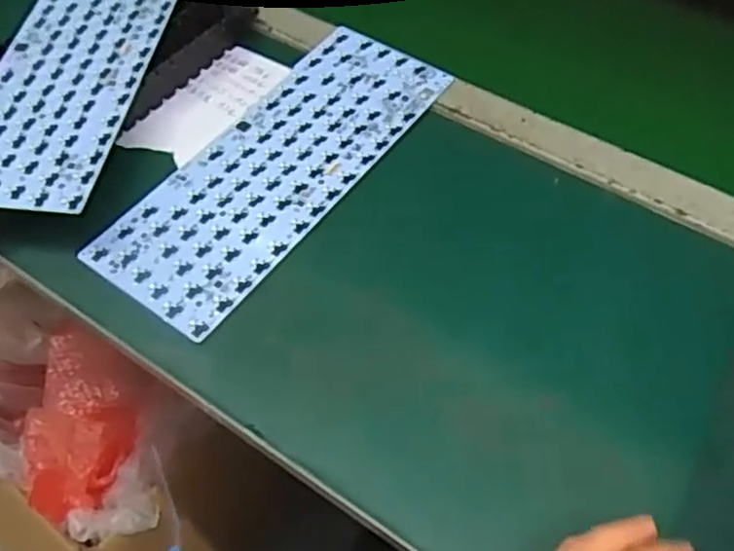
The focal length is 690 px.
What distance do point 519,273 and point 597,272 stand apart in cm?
5.6

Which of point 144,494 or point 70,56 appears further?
point 144,494

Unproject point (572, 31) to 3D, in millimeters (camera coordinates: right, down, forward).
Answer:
(206, -244, 689)

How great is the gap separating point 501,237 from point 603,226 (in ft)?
0.245

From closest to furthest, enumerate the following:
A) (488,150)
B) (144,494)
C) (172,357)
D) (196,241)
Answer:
(172,357), (196,241), (488,150), (144,494)

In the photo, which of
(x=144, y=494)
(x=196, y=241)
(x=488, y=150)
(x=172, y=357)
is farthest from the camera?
(x=144, y=494)

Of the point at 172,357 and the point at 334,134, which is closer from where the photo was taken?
the point at 172,357

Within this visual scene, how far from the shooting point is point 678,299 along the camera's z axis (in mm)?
482

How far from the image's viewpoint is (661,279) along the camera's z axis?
491 mm

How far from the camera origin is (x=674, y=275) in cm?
48.9

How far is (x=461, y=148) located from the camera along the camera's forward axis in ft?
1.792

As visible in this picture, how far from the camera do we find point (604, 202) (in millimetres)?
516

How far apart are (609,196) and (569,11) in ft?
0.859

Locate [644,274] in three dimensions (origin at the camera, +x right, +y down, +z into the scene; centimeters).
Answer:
(20.0, -0.1, 49.5)

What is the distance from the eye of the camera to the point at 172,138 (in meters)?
0.560

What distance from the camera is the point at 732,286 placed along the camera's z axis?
0.471 meters

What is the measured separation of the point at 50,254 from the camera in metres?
0.492

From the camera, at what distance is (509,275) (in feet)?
1.683

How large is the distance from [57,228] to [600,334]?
39.0 cm

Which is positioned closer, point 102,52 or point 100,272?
point 100,272

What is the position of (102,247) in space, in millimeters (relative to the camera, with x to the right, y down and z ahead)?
(-189, -20, 493)

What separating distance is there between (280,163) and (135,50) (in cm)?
16.0

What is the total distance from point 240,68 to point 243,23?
0.051 meters
